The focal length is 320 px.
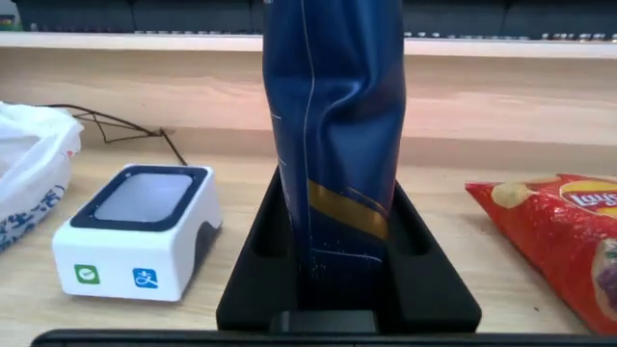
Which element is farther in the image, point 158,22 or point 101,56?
point 158,22

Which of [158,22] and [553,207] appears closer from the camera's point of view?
[553,207]

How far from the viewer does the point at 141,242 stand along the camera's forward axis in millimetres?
228

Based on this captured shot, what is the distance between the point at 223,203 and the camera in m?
0.381

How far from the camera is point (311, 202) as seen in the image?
69 mm

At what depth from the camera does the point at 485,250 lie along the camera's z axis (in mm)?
313

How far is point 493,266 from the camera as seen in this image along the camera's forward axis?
29.3 centimetres

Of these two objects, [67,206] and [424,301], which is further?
[67,206]

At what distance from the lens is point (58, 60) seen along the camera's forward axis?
23.38 inches

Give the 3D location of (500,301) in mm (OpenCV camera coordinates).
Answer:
(160, 104, 257)

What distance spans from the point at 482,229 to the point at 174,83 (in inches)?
22.29

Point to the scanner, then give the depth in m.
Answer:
(140, 231), 0.233 m

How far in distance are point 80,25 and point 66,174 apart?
1.938 m

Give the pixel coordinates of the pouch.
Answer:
(332,135)

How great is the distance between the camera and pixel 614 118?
539 millimetres

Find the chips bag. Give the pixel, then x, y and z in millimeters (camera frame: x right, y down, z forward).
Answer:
(558, 240), at (207, 54, 257)

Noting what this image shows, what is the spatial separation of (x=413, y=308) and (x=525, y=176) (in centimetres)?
49.3

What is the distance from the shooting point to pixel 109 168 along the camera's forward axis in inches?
18.30

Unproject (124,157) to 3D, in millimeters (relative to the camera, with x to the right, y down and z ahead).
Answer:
(-292, -28, 499)

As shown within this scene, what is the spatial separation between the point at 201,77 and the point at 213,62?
0.040 meters
